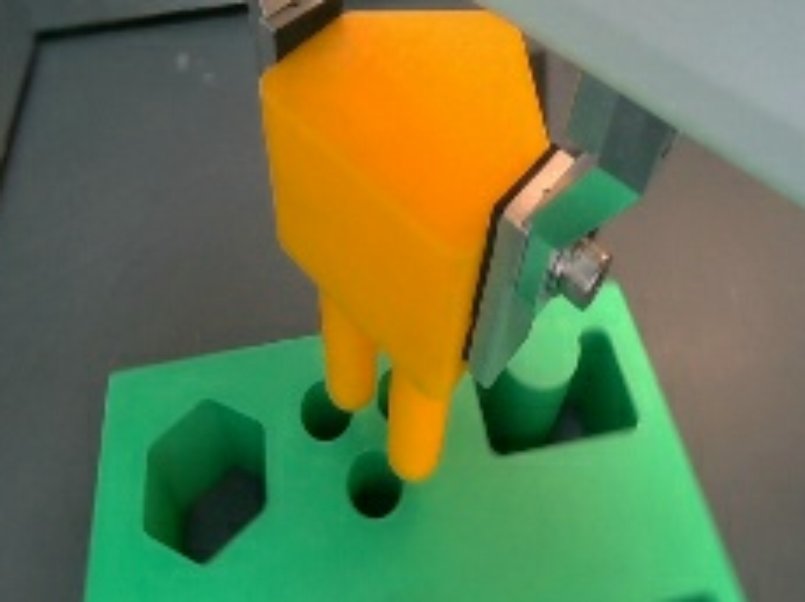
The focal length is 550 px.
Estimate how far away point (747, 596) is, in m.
0.235
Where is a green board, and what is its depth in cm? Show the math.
Location: (565, 561)
Edges: (92, 542), (719, 542)
Apparent size = 719 − 92 = 627 px
Physical size ≈ 23.1 cm
Distance = focal length × physical size / apparent size = 550 × 23.1 / 627 = 20.3 cm
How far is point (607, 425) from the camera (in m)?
0.244
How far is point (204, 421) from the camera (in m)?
0.239
